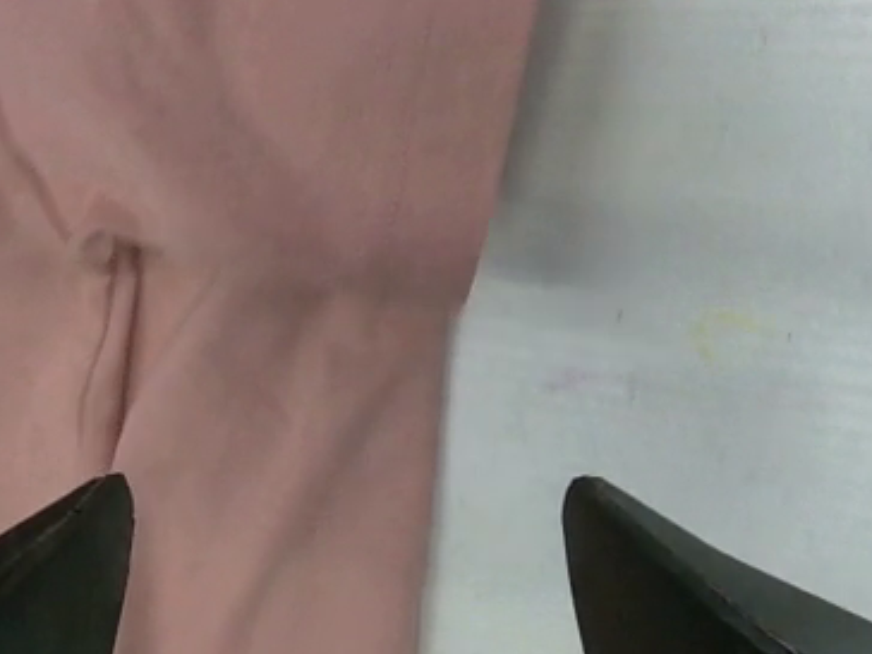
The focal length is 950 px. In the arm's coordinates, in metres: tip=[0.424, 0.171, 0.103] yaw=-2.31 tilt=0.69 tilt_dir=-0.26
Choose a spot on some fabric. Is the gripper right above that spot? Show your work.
Fabric: pixel (125, 89)
Where the gripper would land: (477, 366)
Gap right in the image ~ -0.082 m
Gap up in the image ~ 0.065 m
Image right, in the arm's axes = (cos(yaw), sin(yaw)) = (cos(-2.31), sin(-2.31)) = (-0.674, -0.739)
Image up, in the arm's axes = (-sin(yaw), cos(yaw)) = (0.739, -0.674)
Move = gap right * image right + gap up * image up = -0.082 * (-0.674, -0.739) + 0.065 * (0.739, -0.674) = (0.103, 0.017) m
New position = tip + move = (0.424, 0.171) + (0.103, 0.017) = (0.527, 0.188) m
Length of the move = sqrt(0.103**2 + 0.017**2) = 0.104 m
Lined up (within 0.02 m)? 0.104 >= 0.02, so no
